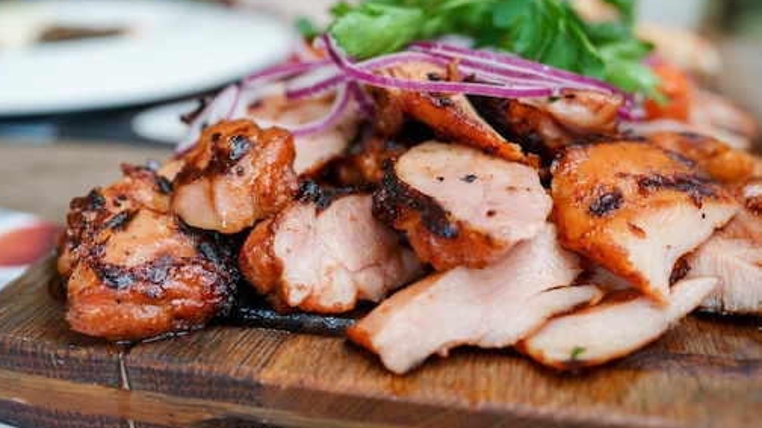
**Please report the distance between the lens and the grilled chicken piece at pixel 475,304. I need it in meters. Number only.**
0.346

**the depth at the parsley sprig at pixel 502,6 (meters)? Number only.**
0.409

